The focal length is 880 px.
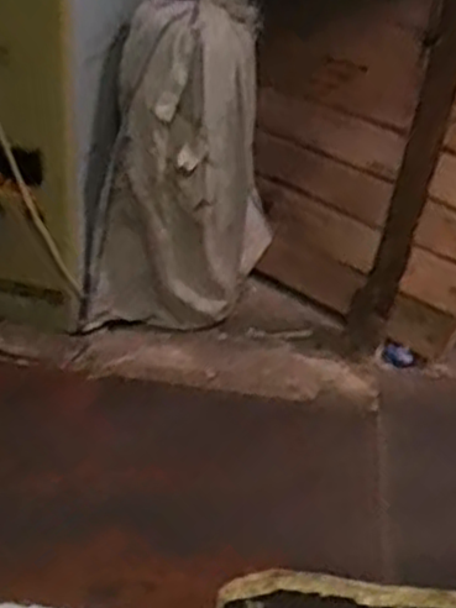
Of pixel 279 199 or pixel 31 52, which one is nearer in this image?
pixel 31 52

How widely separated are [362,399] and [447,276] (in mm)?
305

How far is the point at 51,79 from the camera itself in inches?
58.66

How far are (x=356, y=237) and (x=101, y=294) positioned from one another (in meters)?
0.645

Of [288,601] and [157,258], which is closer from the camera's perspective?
[288,601]

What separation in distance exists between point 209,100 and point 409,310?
0.580 m

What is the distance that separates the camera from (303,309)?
1.975 metres

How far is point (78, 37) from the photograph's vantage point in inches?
56.82

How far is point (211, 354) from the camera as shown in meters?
1.644

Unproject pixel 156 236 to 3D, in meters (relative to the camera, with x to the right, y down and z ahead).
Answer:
(-0.127, -0.118, 1.607)

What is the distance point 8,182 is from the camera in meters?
1.563

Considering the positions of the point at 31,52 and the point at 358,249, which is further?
the point at 358,249

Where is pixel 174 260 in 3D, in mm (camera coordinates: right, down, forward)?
(-97, -78, 1637)

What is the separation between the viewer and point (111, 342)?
5.522 feet

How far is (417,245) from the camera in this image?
5.362 feet

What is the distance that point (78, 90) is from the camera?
149.8 centimetres

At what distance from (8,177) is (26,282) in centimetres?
21.2

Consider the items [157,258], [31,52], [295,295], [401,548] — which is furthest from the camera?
[295,295]

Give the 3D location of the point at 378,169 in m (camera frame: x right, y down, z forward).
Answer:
(0.335, -0.294, 1.985)

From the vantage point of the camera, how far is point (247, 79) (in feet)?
4.971

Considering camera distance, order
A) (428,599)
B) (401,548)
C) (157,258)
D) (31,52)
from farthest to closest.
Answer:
(157,258) → (31,52) → (401,548) → (428,599)

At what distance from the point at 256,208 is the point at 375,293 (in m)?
0.333

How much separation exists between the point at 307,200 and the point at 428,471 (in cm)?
79.7
